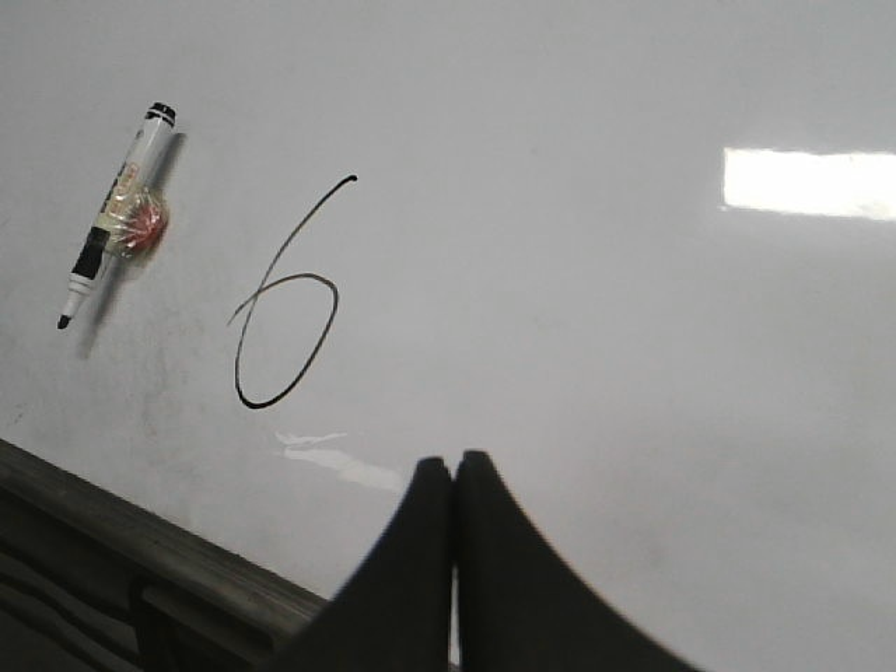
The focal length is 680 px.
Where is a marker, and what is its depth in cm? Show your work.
Location: (144, 154)
Edges: (71, 319), (165, 105)
Span in pixels = sqrt((165 - 71)**2 + (319 - 105)**2) = 234 px
Actual span ~ 13.3 cm
Distance = focal length * actual span / span in pixels = 680 * 13.3 / 234 = 38.6 cm
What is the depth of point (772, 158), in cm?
24.9
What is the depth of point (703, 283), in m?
0.25
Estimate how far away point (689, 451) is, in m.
0.23
